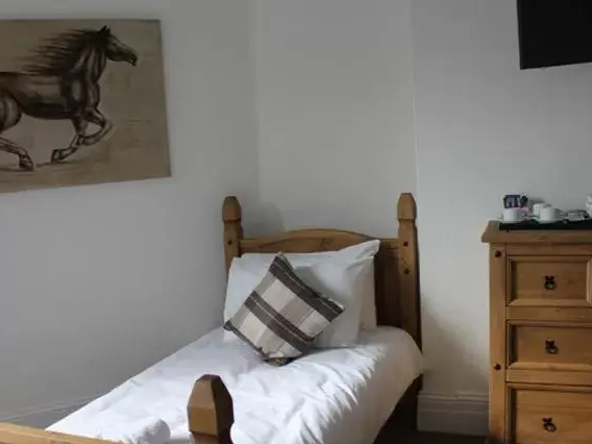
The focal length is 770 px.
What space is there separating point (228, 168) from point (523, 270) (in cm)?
167

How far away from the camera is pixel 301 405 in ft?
8.79

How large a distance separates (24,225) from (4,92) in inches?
24.7

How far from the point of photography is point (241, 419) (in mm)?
2542

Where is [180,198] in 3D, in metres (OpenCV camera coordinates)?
(-0.59, -0.12, 3.95)

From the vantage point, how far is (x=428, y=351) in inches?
143

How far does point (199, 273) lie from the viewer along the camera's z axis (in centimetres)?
402

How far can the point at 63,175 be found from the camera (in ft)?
12.0

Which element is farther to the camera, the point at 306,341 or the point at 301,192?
the point at 301,192

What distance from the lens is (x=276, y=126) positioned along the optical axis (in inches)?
160

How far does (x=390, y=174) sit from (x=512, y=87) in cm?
78

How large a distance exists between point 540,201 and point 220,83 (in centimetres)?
170

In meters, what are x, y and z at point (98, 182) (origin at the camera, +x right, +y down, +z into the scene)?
(-0.97, -0.19, 3.74)

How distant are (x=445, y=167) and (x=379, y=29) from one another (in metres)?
0.82

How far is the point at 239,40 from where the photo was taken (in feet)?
13.2

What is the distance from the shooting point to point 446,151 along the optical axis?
3457 mm

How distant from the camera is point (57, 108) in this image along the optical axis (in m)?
3.63

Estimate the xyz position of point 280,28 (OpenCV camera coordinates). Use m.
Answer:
(-0.08, -1.00, 3.99)

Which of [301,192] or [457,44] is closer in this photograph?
[457,44]

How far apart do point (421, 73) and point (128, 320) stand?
74.1 inches

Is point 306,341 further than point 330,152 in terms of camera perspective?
No
